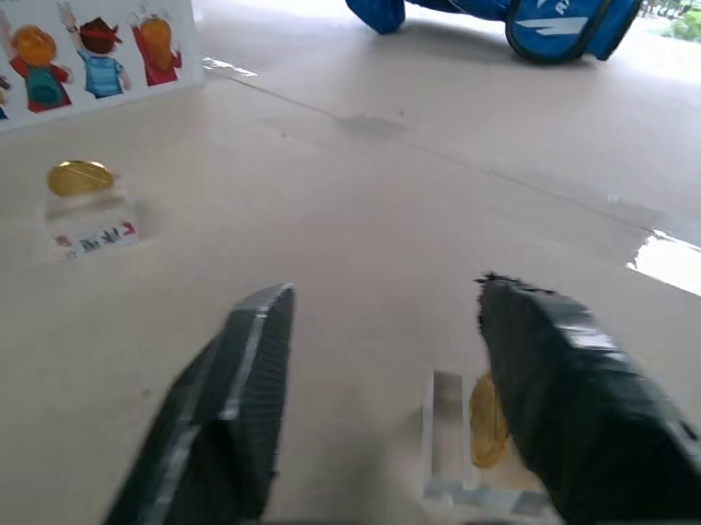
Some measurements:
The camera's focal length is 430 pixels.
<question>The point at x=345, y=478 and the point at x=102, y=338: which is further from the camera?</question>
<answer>The point at x=102, y=338</answer>
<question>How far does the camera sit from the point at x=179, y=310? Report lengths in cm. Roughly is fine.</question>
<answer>16 cm</answer>
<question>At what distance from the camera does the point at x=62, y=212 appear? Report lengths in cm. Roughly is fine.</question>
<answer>17 cm</answer>
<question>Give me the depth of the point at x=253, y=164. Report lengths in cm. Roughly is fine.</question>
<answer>24 cm</answer>
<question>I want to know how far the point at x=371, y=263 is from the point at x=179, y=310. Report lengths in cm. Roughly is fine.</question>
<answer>8 cm</answer>
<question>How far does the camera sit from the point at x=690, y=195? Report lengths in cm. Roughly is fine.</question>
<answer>24 cm</answer>
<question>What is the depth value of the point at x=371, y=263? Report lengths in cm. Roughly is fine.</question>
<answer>18 cm</answer>
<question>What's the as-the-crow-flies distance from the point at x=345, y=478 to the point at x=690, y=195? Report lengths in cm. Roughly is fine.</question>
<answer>25 cm</answer>
